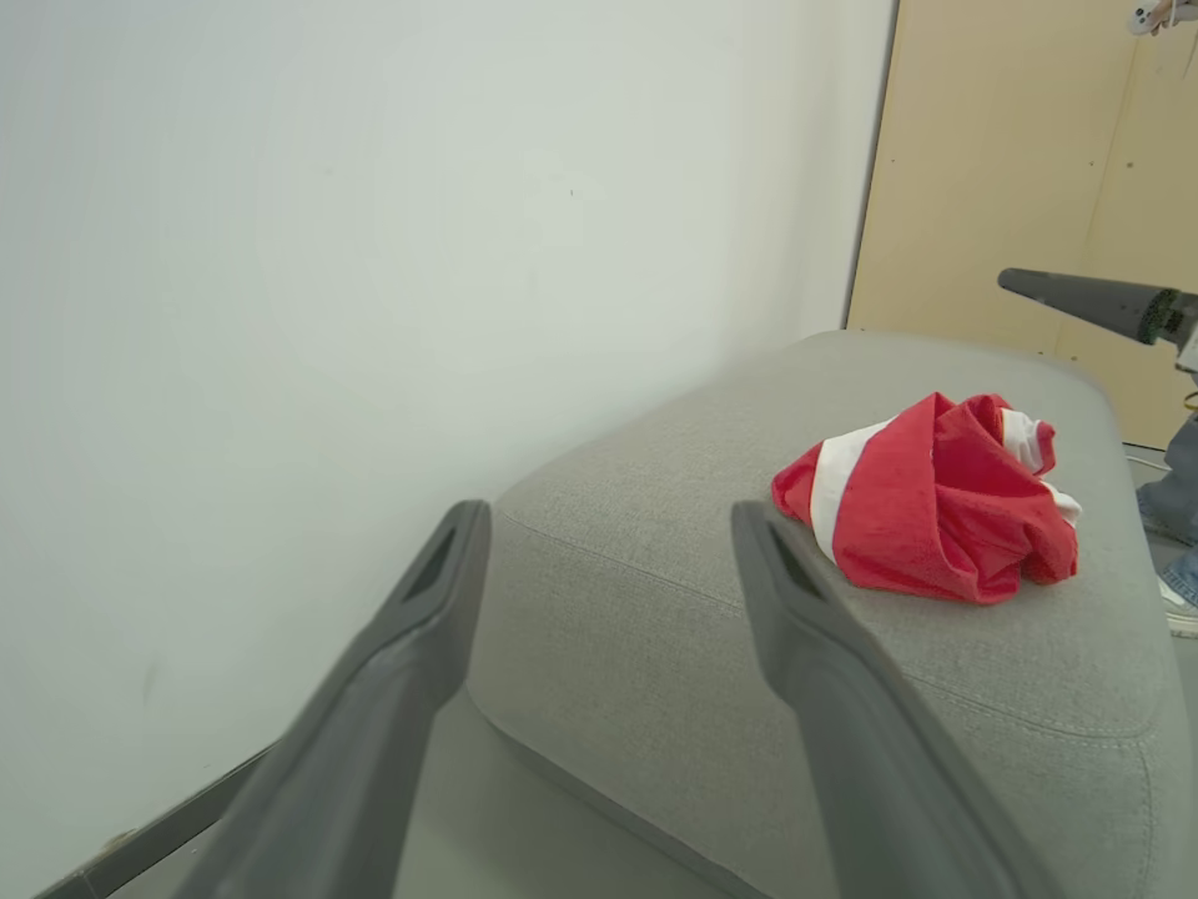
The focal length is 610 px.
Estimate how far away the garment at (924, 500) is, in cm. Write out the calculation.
Actual size ≈ 12.9 cm
Opposite edges: (895, 417), (960, 599)
Size in pixels = sqrt((960 - 895)^2 + (599 - 417)^2) = 193 px
Depth = focal length * actual size / size in pixels = 610 * 12.9 / 193 = 40.8 cm
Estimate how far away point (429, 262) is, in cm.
66.7
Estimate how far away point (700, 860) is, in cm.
51.2
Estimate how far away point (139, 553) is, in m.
0.517
